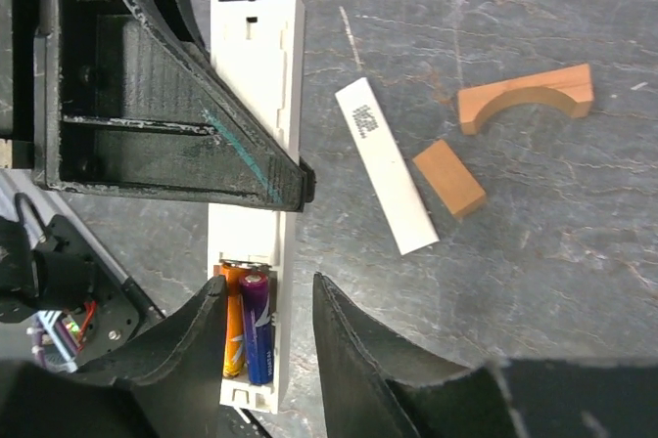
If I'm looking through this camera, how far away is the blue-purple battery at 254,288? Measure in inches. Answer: About 6.0 inches
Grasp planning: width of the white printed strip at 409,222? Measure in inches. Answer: About 1.1 inches
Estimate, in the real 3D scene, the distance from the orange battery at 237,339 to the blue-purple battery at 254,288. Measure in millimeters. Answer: About 22 millimeters
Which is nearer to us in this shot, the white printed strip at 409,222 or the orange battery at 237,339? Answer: The orange battery
